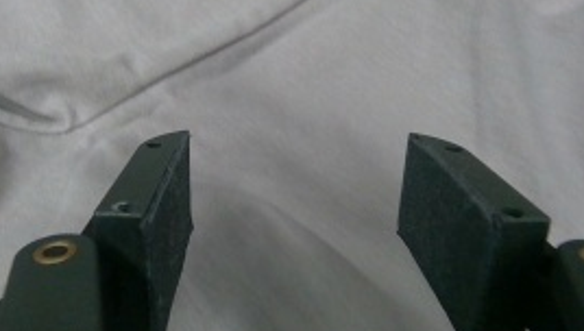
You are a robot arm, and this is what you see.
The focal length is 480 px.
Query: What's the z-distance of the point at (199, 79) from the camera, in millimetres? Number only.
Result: 168
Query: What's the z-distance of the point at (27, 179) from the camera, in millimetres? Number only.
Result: 149
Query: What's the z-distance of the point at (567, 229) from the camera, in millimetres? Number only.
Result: 165
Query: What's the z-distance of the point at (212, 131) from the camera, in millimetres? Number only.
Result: 165
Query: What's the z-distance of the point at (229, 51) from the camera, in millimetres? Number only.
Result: 170
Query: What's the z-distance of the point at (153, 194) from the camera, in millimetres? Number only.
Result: 76
